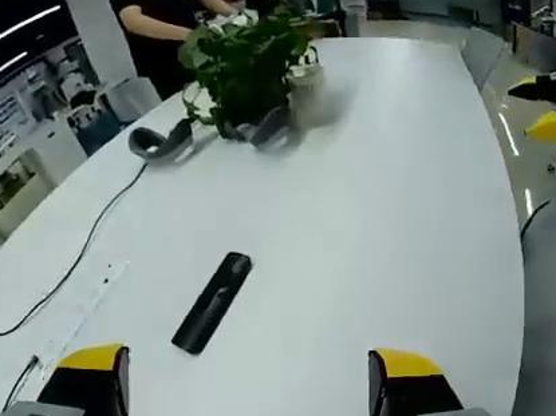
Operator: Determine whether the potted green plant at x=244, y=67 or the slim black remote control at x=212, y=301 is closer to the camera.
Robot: That's the slim black remote control.
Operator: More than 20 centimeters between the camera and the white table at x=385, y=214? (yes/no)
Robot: Yes
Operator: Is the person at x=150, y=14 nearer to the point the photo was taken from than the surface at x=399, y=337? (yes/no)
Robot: No
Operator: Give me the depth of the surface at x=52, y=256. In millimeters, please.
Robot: The surface at x=52, y=256 sits about 478 millimeters away.
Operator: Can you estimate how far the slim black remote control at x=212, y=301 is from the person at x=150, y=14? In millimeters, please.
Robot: Approximately 1335 millimeters.
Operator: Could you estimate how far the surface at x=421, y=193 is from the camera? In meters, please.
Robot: 0.406 meters from the camera.
